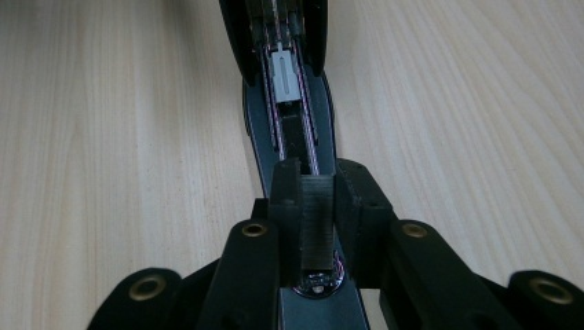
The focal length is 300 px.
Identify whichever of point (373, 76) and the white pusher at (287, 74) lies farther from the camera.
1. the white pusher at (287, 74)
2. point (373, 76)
2
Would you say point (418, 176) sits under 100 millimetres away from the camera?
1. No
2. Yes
1
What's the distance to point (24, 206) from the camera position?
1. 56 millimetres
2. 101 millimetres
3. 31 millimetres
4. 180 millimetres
4
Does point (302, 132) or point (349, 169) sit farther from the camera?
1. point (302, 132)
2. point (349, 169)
1
